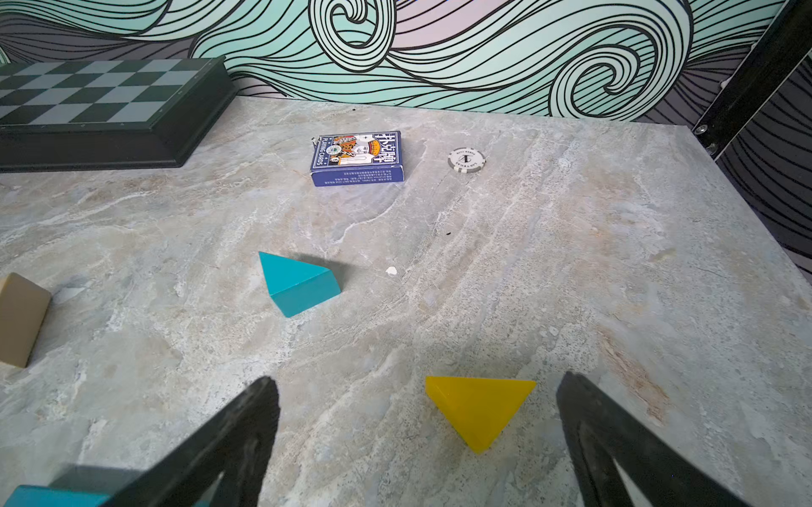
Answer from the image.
<question>In the approach direction, what's the distance between the fingertips and the yellow block seen at (478, 404)? (in cm) No need to be exact. Leave out the unit.</question>
<answer>4</answer>
<question>The teal block seen at (303, 284) sideways from the fingers: how far? (in cm) No need to be exact.</question>
<answer>left by 7</answer>
<question>So if I just push forward from here, do I pass within 4 centimetres of the yellow block seen at (478, 404)? (yes/no)</question>
<answer>no</answer>
<question>Would the teal block seen at (303, 284) remain out ahead of the end effector after it moves 20 centimetres forward? (yes/no)</question>
<answer>no</answer>
